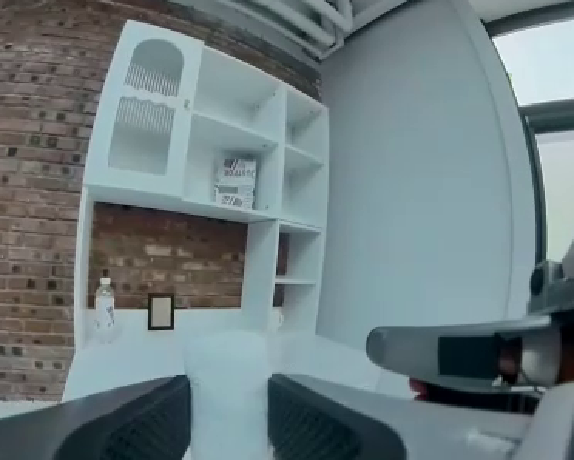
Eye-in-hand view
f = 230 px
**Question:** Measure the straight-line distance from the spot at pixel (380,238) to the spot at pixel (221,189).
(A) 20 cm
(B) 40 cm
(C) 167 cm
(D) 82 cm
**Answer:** D

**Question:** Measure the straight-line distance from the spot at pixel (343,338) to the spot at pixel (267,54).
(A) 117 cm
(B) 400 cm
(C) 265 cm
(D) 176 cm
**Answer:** D

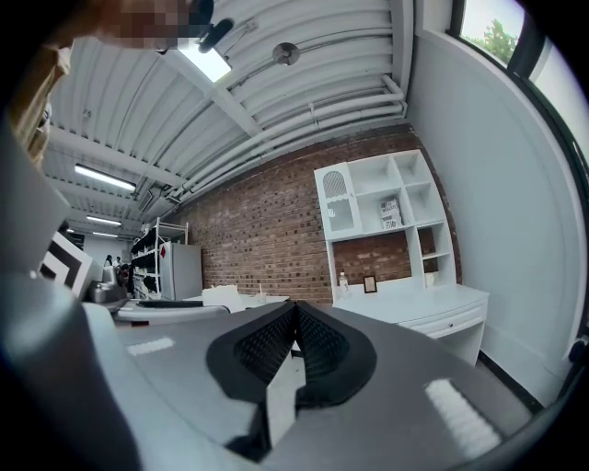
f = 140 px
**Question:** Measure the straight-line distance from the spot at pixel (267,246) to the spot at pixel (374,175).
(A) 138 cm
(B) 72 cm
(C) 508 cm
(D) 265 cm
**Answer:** A

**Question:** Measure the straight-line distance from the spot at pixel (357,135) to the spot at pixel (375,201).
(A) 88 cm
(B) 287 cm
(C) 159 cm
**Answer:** A

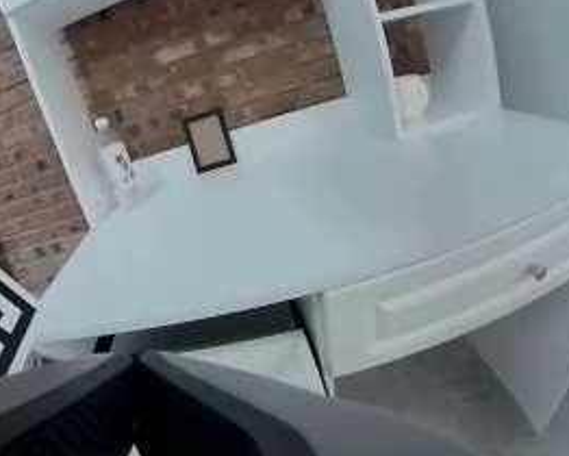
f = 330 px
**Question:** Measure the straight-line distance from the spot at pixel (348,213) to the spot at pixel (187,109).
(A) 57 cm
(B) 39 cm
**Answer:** A

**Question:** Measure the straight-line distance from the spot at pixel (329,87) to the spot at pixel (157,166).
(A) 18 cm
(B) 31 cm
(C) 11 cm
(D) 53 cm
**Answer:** D

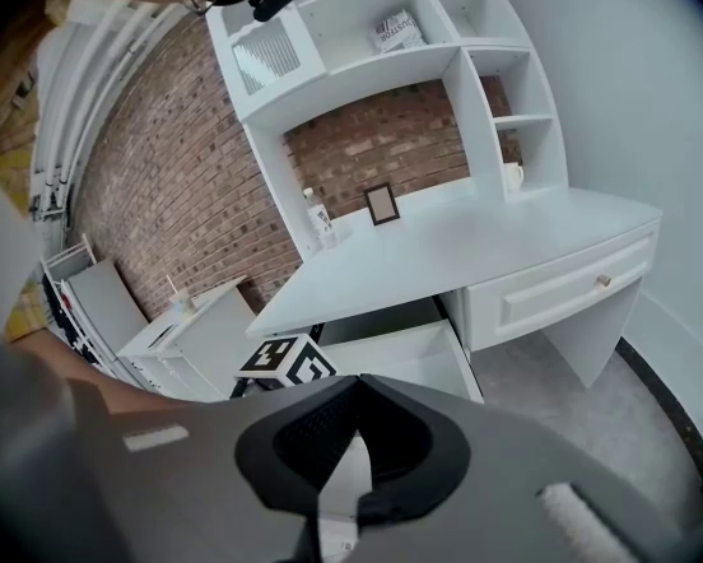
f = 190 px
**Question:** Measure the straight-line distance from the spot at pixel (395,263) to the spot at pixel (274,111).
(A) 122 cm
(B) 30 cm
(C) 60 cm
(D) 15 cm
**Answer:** C

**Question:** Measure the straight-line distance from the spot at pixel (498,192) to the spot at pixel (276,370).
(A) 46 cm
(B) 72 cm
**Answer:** B

